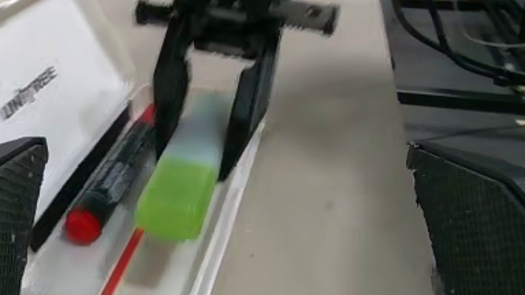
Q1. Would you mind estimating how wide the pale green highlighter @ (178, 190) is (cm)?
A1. 2.7 centimeters

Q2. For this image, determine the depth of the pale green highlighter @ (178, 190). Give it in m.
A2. 0.225 meters

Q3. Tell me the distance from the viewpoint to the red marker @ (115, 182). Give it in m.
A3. 0.268 meters

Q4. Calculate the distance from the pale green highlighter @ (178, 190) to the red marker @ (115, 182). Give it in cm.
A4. 5.4 centimeters

